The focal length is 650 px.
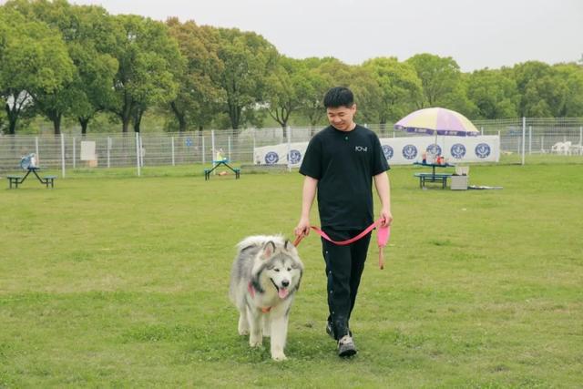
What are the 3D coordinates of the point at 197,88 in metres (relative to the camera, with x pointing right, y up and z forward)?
(-7.03, 7.88, 48.62)

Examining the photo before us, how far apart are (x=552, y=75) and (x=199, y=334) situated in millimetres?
72309

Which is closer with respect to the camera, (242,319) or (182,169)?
(242,319)

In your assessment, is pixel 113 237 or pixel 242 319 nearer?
pixel 242 319

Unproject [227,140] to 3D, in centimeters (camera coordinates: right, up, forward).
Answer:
(-340, 285, 3453)

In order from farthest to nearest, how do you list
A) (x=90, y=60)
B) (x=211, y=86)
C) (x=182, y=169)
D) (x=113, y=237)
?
(x=211, y=86) > (x=90, y=60) > (x=182, y=169) > (x=113, y=237)

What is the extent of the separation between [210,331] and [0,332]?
181cm

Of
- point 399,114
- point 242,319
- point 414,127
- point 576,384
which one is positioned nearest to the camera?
point 576,384

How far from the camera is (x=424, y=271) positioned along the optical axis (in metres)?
8.14

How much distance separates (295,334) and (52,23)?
39.4 metres

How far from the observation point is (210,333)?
5.60m

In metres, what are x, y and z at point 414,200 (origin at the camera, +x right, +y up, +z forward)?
(3.16, -0.16, 16.81)

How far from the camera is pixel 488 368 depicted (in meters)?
4.71

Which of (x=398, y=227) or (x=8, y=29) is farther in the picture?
(x=8, y=29)

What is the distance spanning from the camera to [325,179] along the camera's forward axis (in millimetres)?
5074

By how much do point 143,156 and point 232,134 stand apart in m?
4.95

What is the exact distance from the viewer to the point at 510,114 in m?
67.1

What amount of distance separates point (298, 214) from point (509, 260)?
590 centimetres

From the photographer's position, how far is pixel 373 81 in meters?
60.2

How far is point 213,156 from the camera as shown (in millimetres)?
31406

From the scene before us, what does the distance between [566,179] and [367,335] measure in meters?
19.2

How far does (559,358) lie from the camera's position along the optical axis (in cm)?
487

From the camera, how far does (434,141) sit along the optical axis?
3244 centimetres
